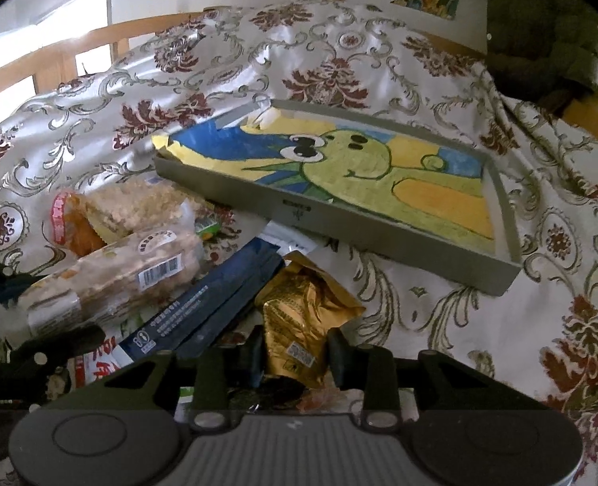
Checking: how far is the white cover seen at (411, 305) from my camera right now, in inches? 8.1 inches.
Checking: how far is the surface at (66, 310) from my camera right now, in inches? 4.5 inches.
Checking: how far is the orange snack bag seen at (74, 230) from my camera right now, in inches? 8.0 inches.
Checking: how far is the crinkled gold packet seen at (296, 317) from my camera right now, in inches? 5.6 inches.
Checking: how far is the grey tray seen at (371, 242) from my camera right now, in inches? 8.7 inches.
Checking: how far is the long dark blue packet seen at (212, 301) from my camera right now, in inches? 7.3 inches.
